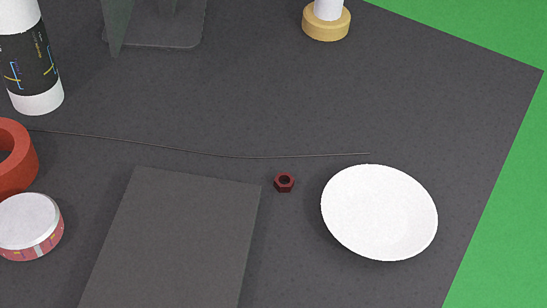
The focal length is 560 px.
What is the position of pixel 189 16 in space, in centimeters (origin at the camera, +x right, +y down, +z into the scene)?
(-15.2, -24.9, 101.7)

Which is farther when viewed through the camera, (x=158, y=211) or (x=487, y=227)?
(x=487, y=227)

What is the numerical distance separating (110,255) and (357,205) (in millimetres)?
331

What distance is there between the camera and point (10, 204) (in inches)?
27.51

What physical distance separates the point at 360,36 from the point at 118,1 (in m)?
0.476

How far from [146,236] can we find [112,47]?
0.796ft

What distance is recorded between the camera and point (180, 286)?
0.653 meters

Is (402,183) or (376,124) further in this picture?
(376,124)

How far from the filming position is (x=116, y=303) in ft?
2.082

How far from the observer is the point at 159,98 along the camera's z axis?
2.915 ft

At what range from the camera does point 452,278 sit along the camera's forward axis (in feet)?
2.339

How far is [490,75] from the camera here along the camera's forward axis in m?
0.983

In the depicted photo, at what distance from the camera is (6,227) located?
677 millimetres

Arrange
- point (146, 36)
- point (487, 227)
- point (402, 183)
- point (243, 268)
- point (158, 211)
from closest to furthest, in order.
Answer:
point (243, 268) < point (158, 211) < point (402, 183) < point (146, 36) < point (487, 227)

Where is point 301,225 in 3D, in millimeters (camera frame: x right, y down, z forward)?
(38, 96, 750)

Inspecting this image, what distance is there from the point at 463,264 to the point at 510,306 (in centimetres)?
15.5

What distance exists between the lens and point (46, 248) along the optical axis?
2.252ft

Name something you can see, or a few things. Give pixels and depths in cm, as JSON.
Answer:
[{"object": "plate", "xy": [379, 212], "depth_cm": 76.8}, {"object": "can", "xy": [29, 226], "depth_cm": 68.0}, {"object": "nut", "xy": [286, 178], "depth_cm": 79.2}]
